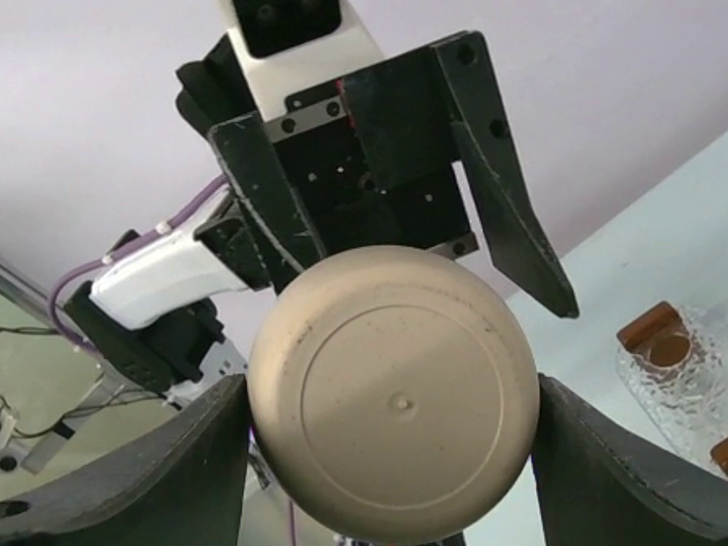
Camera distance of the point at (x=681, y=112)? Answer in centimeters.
~86.8 cm
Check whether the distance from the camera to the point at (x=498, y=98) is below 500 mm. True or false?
True
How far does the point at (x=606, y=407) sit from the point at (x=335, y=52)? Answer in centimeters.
~53.6 cm
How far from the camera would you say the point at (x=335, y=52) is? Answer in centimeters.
~27.1 cm
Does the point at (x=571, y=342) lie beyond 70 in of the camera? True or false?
False
